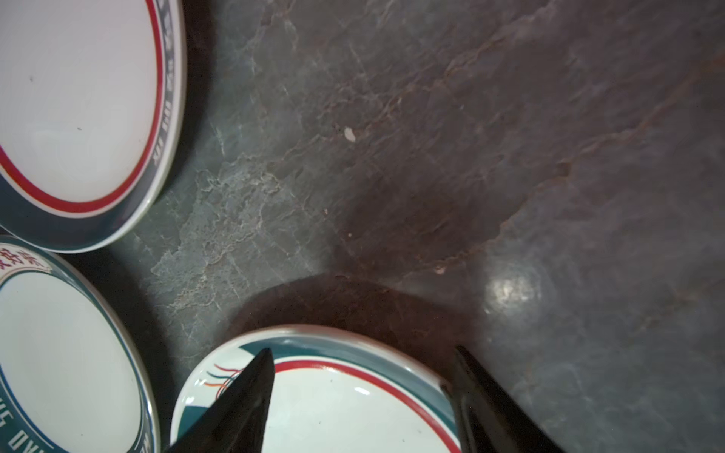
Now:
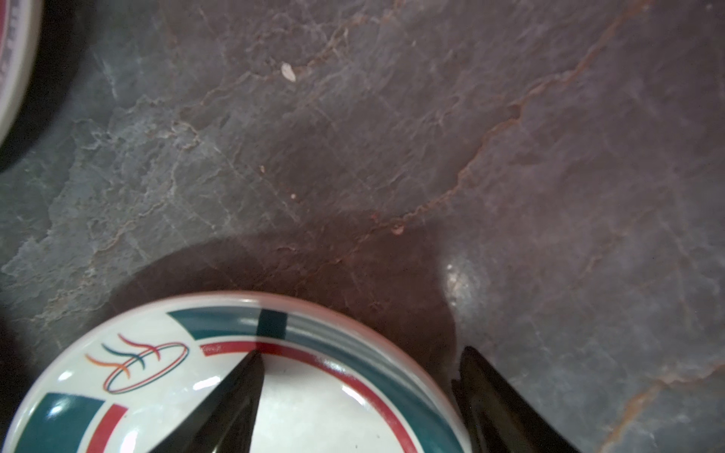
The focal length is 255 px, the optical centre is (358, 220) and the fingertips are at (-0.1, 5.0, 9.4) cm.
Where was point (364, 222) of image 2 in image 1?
[409, 261]
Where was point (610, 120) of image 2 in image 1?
[679, 179]
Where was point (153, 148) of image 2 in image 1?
[247, 192]
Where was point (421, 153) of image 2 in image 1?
[464, 205]
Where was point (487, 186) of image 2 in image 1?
[530, 238]
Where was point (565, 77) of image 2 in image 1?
[624, 135]
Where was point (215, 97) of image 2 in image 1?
[292, 155]
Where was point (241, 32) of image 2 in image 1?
[314, 103]
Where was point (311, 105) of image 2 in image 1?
[367, 161]
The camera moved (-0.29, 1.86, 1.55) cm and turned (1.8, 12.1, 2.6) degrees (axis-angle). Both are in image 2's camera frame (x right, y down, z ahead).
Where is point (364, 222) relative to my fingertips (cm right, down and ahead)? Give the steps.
Same point in image 1: (409, 261)
Lens distortion: small
With the camera's turn undone = (409, 261) rotated by (-1.8, -12.1, -2.6) degrees = (357, 267)
Parallax in y = 267 - 222 = 45 px
Pixels from centre = 267 - 220 = 47 px
Depth = (focal length × move down - pixels from centre × move ahead) / parallax = (255 × 1.86 - 47 × 1.55) / 45 = (474.3 - 72.85) / 45 = 401.45 / 45 = 8.9 cm
Right of the camera = (x - centre x) × depth / focal length = (364 - 358) × 8.9 / 255 = 0.2 cm
Down from the camera = (y - centre y) × depth / focal length = (222 - 220) × 8.9 / 255 = 0.1 cm
Offset = (right, down, depth) - fingertips = (0.2, 0.1, 8.9) - (-0.1, 5.0, 9.4) = (0.3, -4.9, -0.5) cm
Would closing now pinch that exact spot? no
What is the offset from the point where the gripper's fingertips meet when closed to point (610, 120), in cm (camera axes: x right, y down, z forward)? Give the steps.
Same point in image 1: (679, 179)
Lens distortion: small
With the camera's turn undone = (679, 179) rotated by (-1.8, -12.1, -2.6) degrees = (565, 184)
Parallax in y = 184 - 120 = 64 px
Pixels from centre = 184 - 220 = -36 px
Depth = (focal length × move down - pixels from centre × move ahead) / parallax = (255 × 1.86 - (-36) × 1.55) / 64 = (474.3 - (-55.8)) / 64 = 530.1 / 64 = 8.3 cm
Right of the camera = (x - centre x) × depth / focal length = (610 - 358) × 8.3 / 255 = 8.2 cm
Down from the camera = (y - centre y) × depth / focal length = (120 - 220) × 8.3 / 255 = -3.3 cm
Offset = (right, down, depth) - fingertips = (8.2, -3.3, 8.3) - (-0.1, 5.0, 9.4) = (8.3, -8.3, -1.1) cm
Would closing now pinch that exact spot? no
